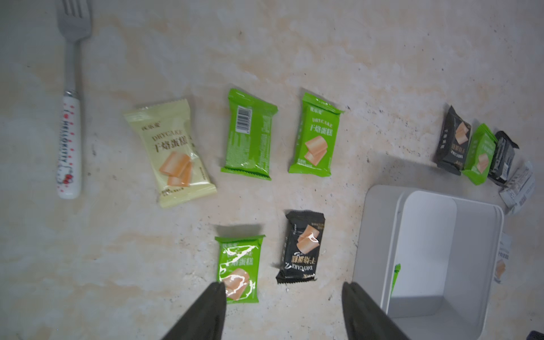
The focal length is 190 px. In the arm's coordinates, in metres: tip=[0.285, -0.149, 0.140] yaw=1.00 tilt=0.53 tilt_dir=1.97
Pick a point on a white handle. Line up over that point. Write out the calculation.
White handle: at (70, 141)
Spot straight below the gripper: (239, 216)
Gap right in the picture ≈ -0.145 m
Gap up in the picture ≈ 0.074 m
Picture right, in the arm's axes = (cos(yaw), sin(yaw)) = (cos(1.00), sin(1.00)) = (0.540, 0.841)
Picture up, in the arm's axes = (-sin(yaw), cos(yaw)) = (-0.841, 0.540)
Move = gap right × picture right + gap up × picture up = -0.145 × (0.540, 0.841) + 0.074 × (-0.841, 0.540) = (-0.141, -0.082) m
Goal = tip + move = (0.285, -0.149) + (-0.141, -0.082) = (0.144, -0.231) m
Length of the move = √((-0.141)² + (-0.082)²) = 0.163 m
Already lined up (within 0.02 m)? 0.163 ≥ 0.02, so no
